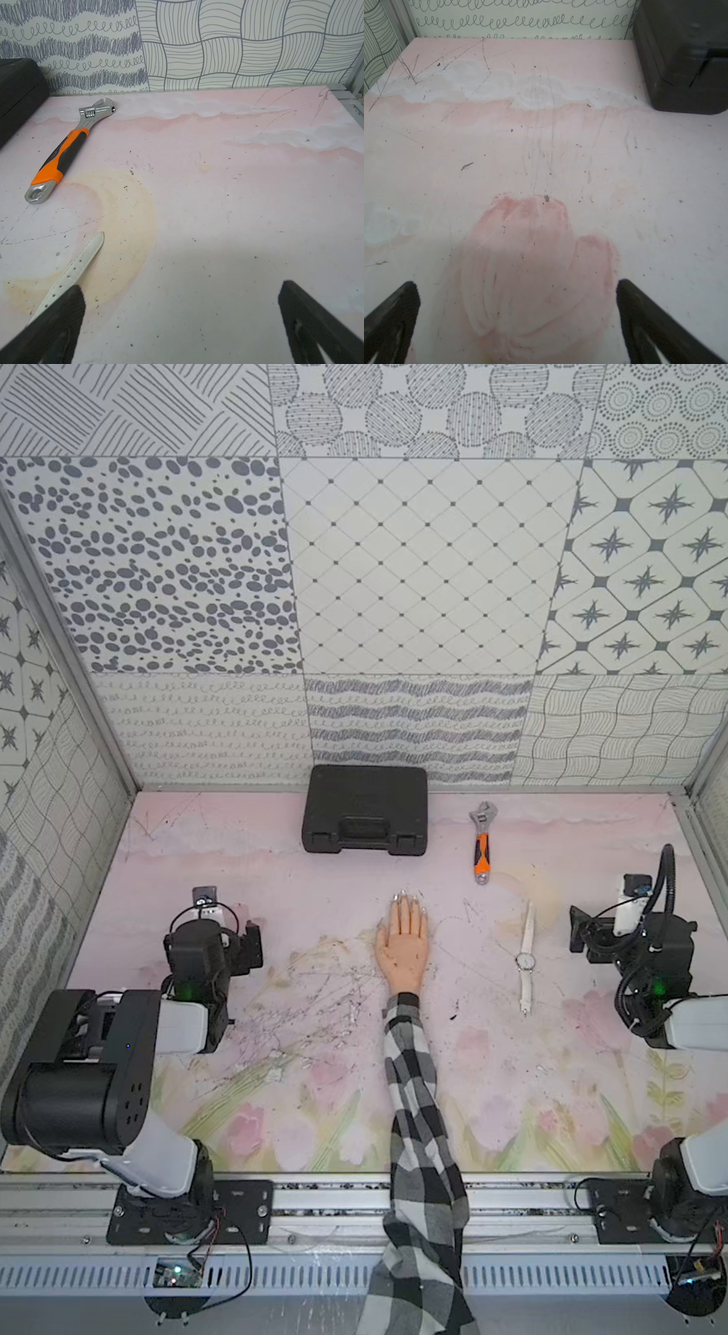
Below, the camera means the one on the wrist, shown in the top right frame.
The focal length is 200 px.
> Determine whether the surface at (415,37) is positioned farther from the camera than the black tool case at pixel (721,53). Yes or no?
yes
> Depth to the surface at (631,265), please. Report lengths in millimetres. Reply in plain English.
The camera sees the surface at (631,265) at a depth of 153 mm.
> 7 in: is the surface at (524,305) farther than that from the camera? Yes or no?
no
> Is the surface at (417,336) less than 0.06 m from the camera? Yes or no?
no
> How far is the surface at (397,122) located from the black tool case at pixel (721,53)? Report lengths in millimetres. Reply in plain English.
Measured in 3D, the distance from the surface at (397,122) to the black tool case at pixel (721,53) is 324 mm.
